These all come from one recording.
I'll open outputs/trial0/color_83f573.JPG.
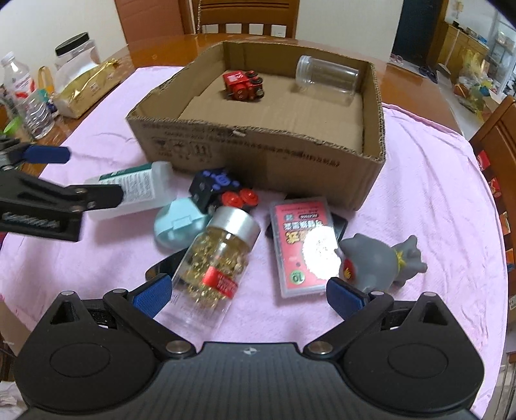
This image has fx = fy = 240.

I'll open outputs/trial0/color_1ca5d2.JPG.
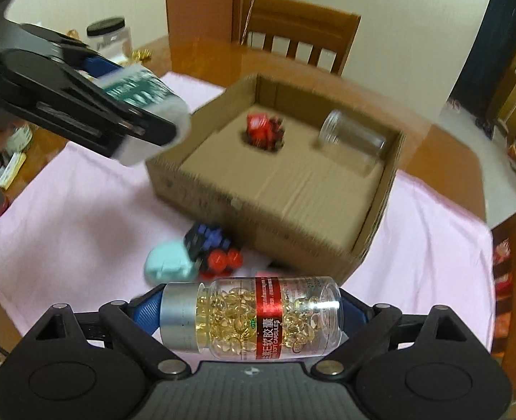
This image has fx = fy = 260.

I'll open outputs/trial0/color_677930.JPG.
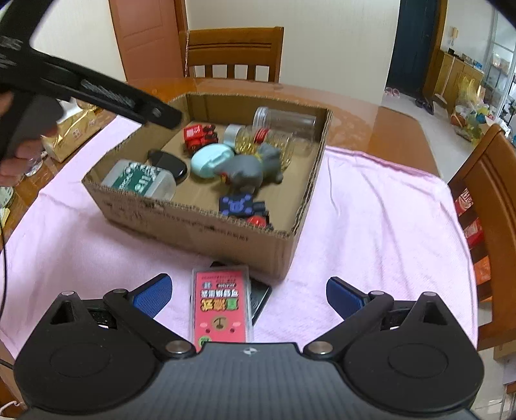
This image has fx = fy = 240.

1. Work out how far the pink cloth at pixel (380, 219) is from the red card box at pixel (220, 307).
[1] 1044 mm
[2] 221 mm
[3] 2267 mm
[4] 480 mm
[2]
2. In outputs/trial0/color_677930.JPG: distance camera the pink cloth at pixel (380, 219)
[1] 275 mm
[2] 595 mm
[1]
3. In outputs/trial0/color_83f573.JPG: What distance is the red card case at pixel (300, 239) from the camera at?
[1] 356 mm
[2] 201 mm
[2]
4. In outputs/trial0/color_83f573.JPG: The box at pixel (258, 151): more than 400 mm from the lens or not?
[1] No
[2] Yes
[1]
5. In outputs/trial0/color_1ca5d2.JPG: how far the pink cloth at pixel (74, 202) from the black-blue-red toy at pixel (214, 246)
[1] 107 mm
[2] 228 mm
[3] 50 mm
[2]
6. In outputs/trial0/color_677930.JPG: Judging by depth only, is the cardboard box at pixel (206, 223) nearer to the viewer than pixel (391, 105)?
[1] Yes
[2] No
[1]
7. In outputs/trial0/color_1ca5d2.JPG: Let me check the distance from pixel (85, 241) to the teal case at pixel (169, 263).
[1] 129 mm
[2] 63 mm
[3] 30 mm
[1]
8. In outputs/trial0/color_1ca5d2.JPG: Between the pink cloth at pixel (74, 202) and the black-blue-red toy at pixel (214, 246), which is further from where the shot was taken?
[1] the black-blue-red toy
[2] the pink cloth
[2]
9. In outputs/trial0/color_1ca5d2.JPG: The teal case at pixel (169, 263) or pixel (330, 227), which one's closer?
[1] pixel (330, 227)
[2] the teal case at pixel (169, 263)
[2]
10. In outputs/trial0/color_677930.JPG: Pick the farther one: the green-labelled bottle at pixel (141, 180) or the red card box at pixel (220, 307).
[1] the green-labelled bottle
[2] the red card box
[1]
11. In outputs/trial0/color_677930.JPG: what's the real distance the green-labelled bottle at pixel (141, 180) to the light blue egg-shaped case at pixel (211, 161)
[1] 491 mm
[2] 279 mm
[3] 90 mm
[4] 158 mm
[3]
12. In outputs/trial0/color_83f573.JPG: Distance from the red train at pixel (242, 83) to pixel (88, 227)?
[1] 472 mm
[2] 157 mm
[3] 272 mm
[3]
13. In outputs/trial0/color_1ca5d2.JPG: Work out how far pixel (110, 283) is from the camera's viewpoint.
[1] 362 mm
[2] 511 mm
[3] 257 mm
[3]
